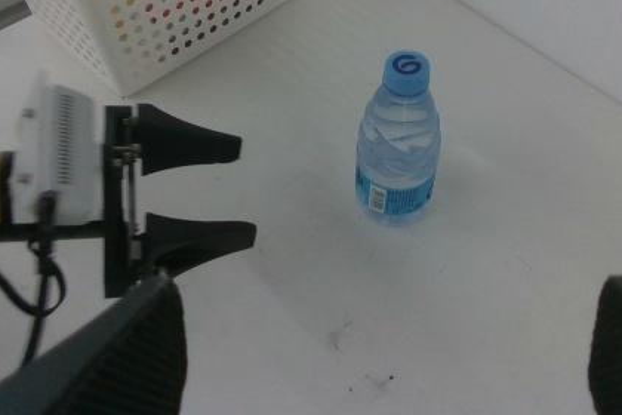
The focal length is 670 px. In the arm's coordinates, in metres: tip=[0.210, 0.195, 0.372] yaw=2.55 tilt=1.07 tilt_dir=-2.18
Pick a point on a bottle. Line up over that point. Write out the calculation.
Bottle: at (399, 156)
Spot straight below the gripper: below the picture
Error right in the picture ≈ 0.034 m
Error up in the picture ≈ 0.263 m
Picture right, in the arm's axes = (cos(yaw), sin(yaw)) = (cos(2.55), sin(2.55)) = (-0.830, 0.558)
Picture up, in the arm's axes = (-sin(yaw), cos(yaw)) = (-0.558, -0.830)
Move = error right × picture right + error up × picture up = 0.034 × (-0.830, 0.558) + 0.263 × (-0.558, -0.830) = (-0.175, -0.199) m
Target = tip + move = (0.210, 0.195) + (-0.175, -0.199) = (0.035, -0.004) m
Distance to move = √((-0.175)² + (-0.199)²) = 0.265 m
Already lined up (within 0.02 m)? 0.265 ≥ 0.02, so no
